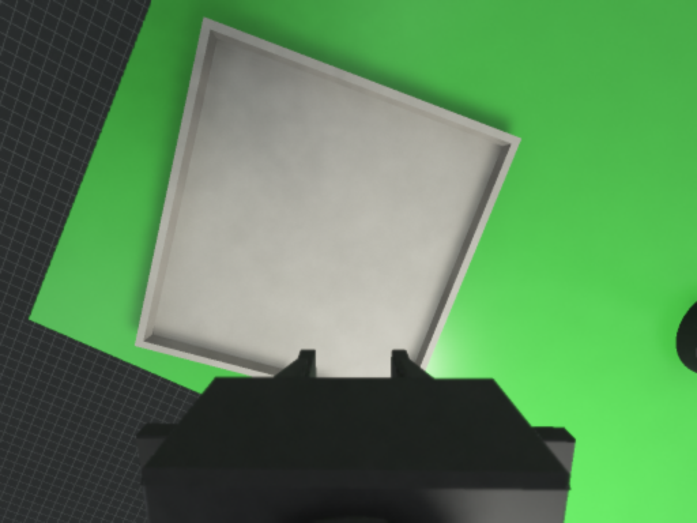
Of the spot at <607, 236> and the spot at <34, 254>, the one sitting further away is the spot at <34, 254>.
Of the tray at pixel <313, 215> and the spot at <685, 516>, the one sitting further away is the spot at <685, 516>.
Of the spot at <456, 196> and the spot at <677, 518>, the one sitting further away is the spot at <677, 518>.
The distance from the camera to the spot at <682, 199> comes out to 26.2 cm.
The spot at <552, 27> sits 23.0 cm from the camera.
